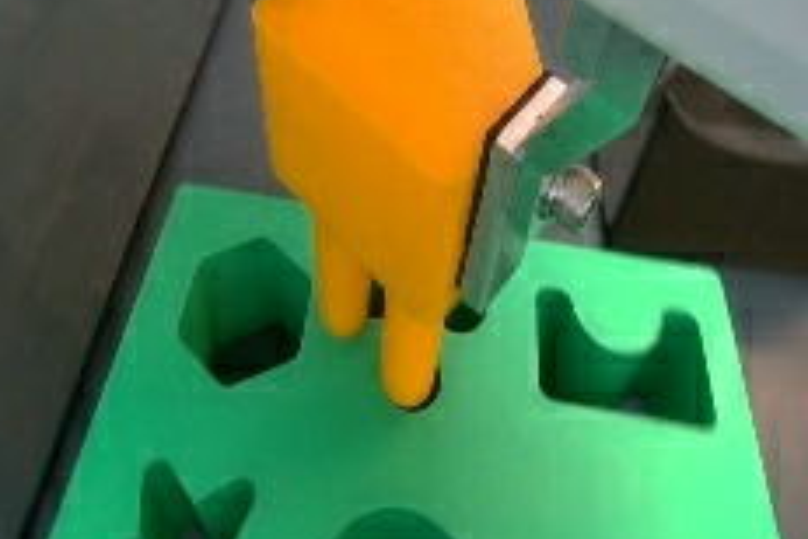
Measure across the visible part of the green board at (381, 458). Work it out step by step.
Physical span ≈ 23.4 cm
Endpoints: (82, 458), (757, 458)
Apparent span = 757 − 82 = 675 px
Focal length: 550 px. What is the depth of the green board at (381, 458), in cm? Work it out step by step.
Distance from the camera = focal length × physical span / apparent span = 550 × 23.4 / 675 = 19.1 cm
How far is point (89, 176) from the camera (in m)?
0.27
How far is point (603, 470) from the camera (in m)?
0.19
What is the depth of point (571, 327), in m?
0.22
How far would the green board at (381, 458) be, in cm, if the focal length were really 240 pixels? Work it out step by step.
Distance from the camera = focal length × physical span / apparent span = 240 × 23.4 / 675 = 8.3 cm
